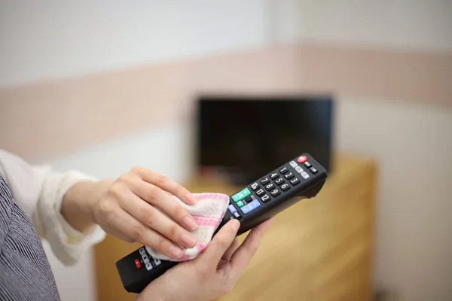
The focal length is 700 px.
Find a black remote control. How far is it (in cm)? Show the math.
Pixel: (241, 209)
Edges: (122, 280), (321, 165)
Size in the image = √((321 - 122)² + (280 - 165)²) = 230 px
True size ≈ 20.4 cm
Distance from the camera = focal length × true size / size in the image = 700 × 20.4 / 230 = 62.1 cm
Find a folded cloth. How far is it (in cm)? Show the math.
Pixel: (204, 221)
Edges: (171, 260), (221, 193)
Size in the image = √((221 - 171)² + (260 - 193)²) = 84 px
True size ≈ 7.2 cm
Distance from the camera = focal length × true size / size in the image = 700 × 7.2 / 84 = 60.0 cm
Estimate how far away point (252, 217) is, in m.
0.61
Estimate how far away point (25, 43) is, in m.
0.91
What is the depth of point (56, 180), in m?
0.72
